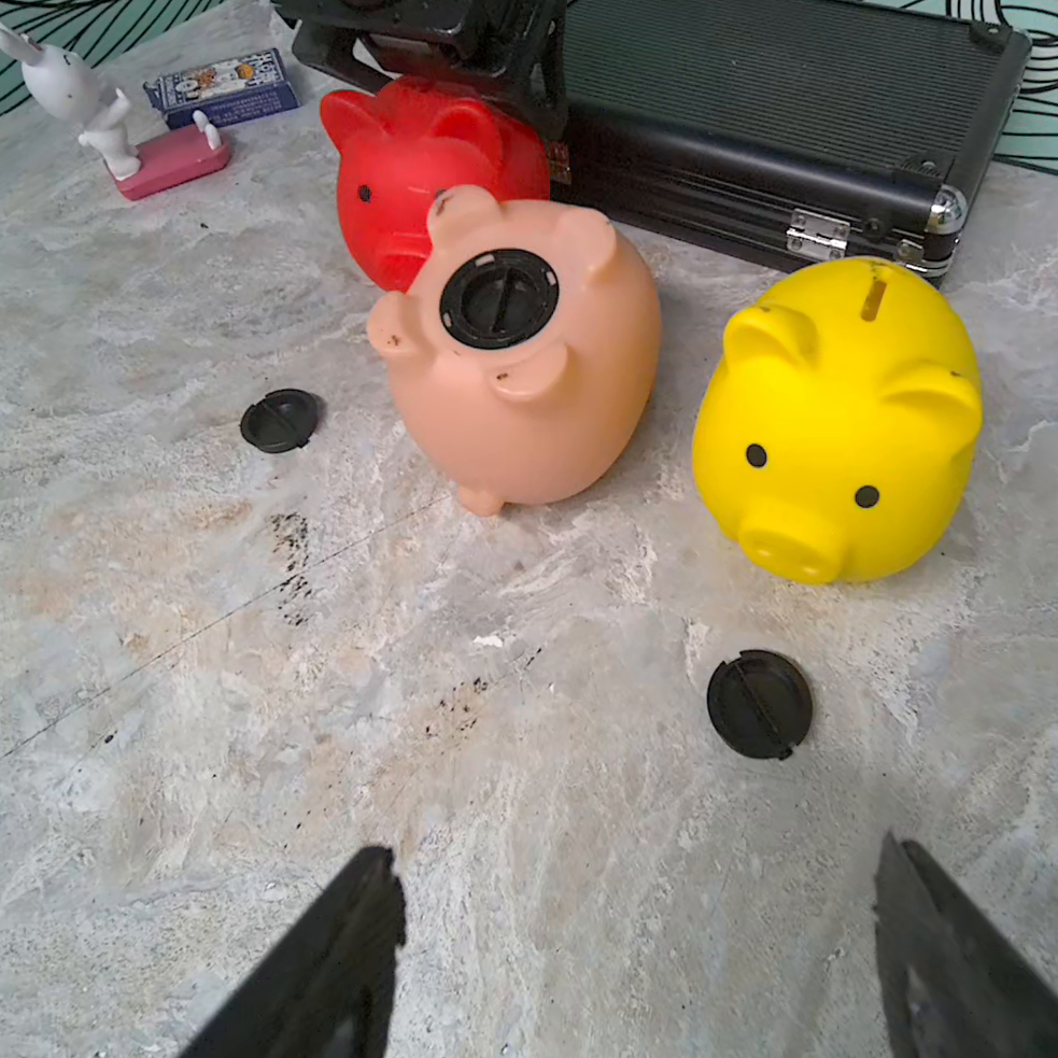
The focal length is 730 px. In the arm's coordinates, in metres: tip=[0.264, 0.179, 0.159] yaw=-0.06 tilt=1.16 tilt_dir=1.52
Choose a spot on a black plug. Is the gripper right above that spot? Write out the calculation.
Black plug: at (496, 296)
Spot straight below the gripper: (630, 1016)
Gap right in the picture ~ -0.050 m
Gap up in the picture ~ 0.194 m
Picture right, in the arm's axes = (cos(yaw), sin(yaw)) = (cos(-0.06), sin(-0.06)) = (0.998, -0.060)
Picture up, in the arm's axes = (-sin(yaw), cos(yaw)) = (0.060, 0.998)
Move = gap right * picture right + gap up * picture up = -0.050 * (0.998, -0.060) + 0.194 * (0.060, 0.998) = (-0.038, 0.197) m
New position = tip + move = (0.264, 0.179) + (-0.038, 0.197) = (0.226, 0.376) m
Length of the move = sqrt((-0.038)**2 + 0.197**2) = 0.201 m
Lined up (within 0.02 m)? 0.201 >= 0.02, so no
